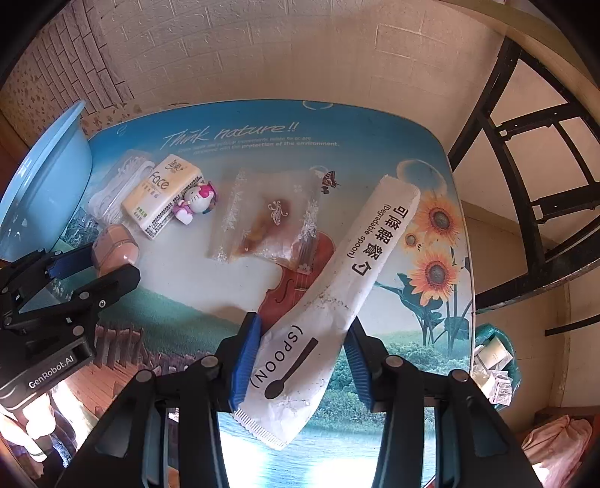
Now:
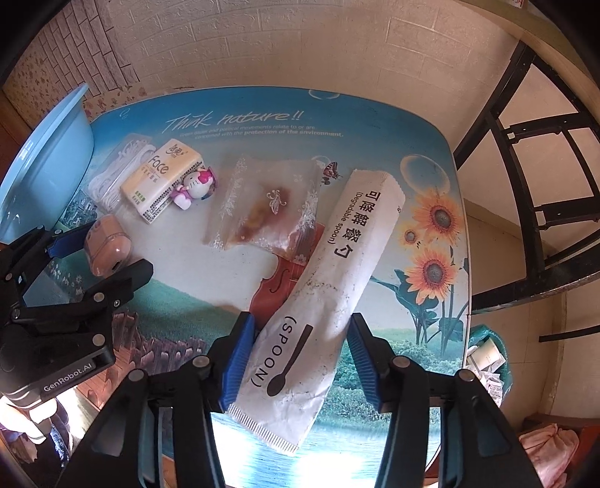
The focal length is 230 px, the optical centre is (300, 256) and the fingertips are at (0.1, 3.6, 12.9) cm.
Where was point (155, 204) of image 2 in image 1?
[157, 219]
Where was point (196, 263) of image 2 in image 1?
[201, 277]
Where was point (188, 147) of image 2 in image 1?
[187, 162]
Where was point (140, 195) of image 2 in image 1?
[142, 211]
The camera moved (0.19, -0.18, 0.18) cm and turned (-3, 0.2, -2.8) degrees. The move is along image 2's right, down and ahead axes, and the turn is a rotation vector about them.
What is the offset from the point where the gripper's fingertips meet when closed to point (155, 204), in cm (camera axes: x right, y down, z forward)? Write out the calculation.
In image 1: (157, 219)
Lens distortion: too large to triangulate
Depth by eye ≈ 15.2 cm
Right of the camera ≈ -11.4 cm
Down from the camera ≈ -4.2 cm
From the fingertips = (right, down, depth) - fingertips = (-11.4, -4.2, 15.2) - (0.1, 3.6, 12.9) = (-11.5, -7.8, 2.3) cm
Is that point where the fingertips would close? no
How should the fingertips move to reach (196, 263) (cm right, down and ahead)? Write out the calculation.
In image 1: (201, 277)
Lens distortion: small
With the camera's turn undone = (201, 277) rotated by (3, -0.2, 2.8) degrees = (200, 260)
Shift in x = 200 - 196 = 4 px, too small to triangulate
Depth by eye ≈ 15.1 cm
Right of the camera ≈ -7.4 cm
Down from the camera ≈ 0.5 cm
From the fingertips = (right, down, depth) - fingertips = (-7.4, 0.5, 15.1) - (0.1, 3.6, 12.9) = (-7.5, -3.1, 2.2) cm
Is that point where the fingertips would close? no
